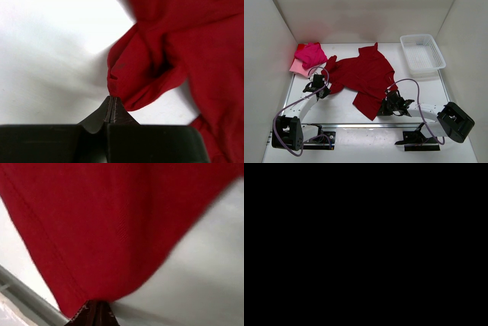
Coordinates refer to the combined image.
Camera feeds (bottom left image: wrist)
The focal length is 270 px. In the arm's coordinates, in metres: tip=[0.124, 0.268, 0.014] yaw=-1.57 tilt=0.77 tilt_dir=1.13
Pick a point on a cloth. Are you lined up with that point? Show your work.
Cloth: at (108, 205)
Spot straight below the gripper: (102, 306)
Gap right in the picture ≈ 0.008 m
Gap up in the picture ≈ 0.060 m
Picture right, in the arm's axes = (cos(yaw), sin(yaw)) = (cos(-1.57), sin(-1.57)) = (0.001, -1.000)
Picture up, in the arm's axes = (-sin(yaw), cos(yaw)) = (1.000, 0.001)
Move = gap right * picture right + gap up * picture up = 0.008 * (0.001, -1.000) + 0.060 * (1.000, 0.001) = (0.060, -0.008) m
Target = tip + move = (0.124, 0.268) + (0.060, -0.008) = (0.184, 0.260) m
Length of the move = sqrt(0.060^2 + (-0.008)^2) = 0.061 m
Lined up (within 0.02 m)? 0.061 >= 0.02, so no
